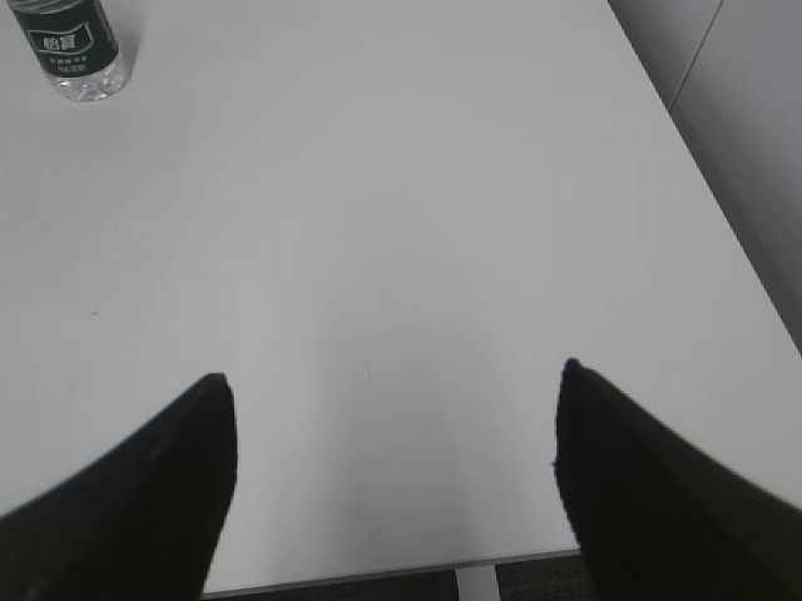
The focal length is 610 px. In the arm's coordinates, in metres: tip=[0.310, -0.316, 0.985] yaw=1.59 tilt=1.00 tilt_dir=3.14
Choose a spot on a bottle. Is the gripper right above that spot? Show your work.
Bottle: at (68, 31)
Spot straight below the gripper: (377, 569)
Offset right in the image ≈ -0.223 m
Offset up in the image ≈ 0.348 m
Image right, in the arm's axes = (cos(yaw), sin(yaw)) = (cos(1.59), sin(1.59)) = (-0.019, 1.000)
Image up, in the arm's axes = (-sin(yaw), cos(yaw)) = (-1.000, -0.019)
Move = offset right × image right + offset up × image up = -0.223 × (-0.019, 1.000) + 0.348 × (-1.000, -0.019) = (-0.344, -0.230) m
New position = tip + move = (0.310, -0.316) + (-0.344, -0.230) = (-0.034, -0.546) m
Length of the move = √((-0.344)² + (-0.230)²) = 0.414 m
Lined up (within 0.02 m)? 0.414 ≥ 0.02, so no
